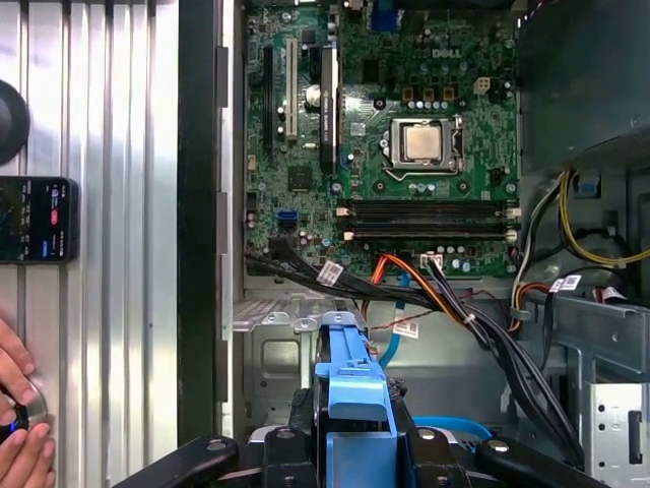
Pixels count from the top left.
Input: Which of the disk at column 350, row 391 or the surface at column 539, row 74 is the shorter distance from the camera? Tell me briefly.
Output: The nearer one is the disk at column 350, row 391.
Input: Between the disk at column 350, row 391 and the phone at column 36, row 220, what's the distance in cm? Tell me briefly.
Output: About 36.8 cm, straight-line.
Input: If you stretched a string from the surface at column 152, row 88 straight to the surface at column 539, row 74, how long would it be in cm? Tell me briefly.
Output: Close to 34.6 cm.
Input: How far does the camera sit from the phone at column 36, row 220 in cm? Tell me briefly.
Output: I'd estimate 36.1 cm.
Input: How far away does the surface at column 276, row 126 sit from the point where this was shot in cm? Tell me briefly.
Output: 35.6 cm from the camera.
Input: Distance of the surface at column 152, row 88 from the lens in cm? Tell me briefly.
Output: About 37.6 cm.
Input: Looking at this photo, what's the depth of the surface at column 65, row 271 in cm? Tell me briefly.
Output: About 37.4 cm from the camera.
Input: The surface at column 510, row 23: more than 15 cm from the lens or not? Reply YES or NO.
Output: YES
